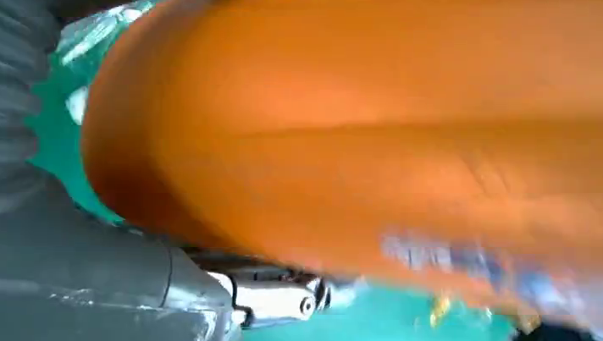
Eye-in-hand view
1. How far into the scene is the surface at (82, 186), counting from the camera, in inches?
Looks like 8.2 in.
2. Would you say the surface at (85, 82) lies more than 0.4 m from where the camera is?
No
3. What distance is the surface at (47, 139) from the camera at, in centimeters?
19.1 cm, roughly.
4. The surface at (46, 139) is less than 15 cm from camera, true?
No
